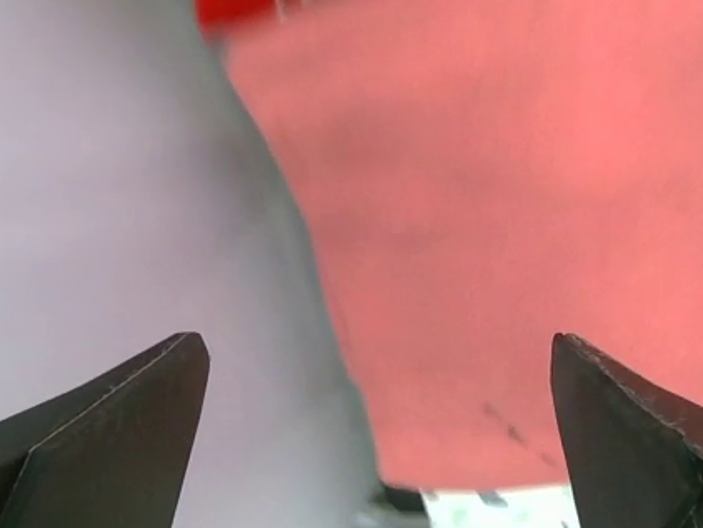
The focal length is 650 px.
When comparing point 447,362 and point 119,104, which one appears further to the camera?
point 447,362

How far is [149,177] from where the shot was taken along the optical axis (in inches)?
10.17

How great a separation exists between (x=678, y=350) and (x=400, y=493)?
198 mm

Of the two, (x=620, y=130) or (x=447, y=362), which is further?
(x=447, y=362)

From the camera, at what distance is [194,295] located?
274 mm

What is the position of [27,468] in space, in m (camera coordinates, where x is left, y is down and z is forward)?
(0.039, 0.024, 0.082)

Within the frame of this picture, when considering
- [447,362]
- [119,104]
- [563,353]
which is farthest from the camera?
[447,362]

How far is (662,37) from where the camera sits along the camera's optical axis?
0.220 metres

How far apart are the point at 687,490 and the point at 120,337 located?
0.200 metres

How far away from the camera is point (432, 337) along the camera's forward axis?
296mm

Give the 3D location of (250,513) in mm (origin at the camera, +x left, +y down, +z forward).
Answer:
(43, 109, 292)

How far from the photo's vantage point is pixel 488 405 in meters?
0.297

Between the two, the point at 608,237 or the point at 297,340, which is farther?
the point at 297,340

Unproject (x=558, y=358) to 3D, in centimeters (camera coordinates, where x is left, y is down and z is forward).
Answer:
(-4.5, 2.1, 13.8)

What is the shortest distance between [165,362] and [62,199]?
0.118 metres

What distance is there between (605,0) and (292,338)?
0.700ft

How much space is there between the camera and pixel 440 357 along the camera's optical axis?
0.298 meters

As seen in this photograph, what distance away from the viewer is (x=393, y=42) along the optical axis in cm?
25.4

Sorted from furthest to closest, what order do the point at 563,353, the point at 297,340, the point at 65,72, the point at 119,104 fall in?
the point at 297,340, the point at 119,104, the point at 65,72, the point at 563,353

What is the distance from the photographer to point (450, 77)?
0.251 metres

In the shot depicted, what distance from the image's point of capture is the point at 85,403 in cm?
10.3

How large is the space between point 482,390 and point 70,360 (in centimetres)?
17.1
